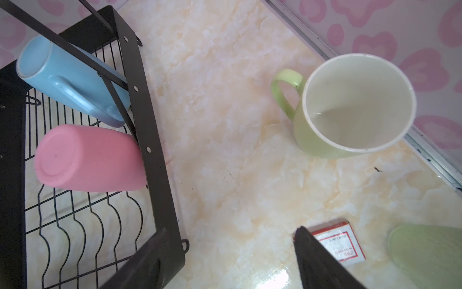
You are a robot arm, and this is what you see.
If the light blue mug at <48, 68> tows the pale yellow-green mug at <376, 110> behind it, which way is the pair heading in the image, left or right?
Left
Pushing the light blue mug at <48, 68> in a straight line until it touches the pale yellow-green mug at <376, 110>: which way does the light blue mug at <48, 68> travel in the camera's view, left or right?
Right
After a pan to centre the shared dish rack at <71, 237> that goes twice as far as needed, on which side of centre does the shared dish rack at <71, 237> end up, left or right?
Right
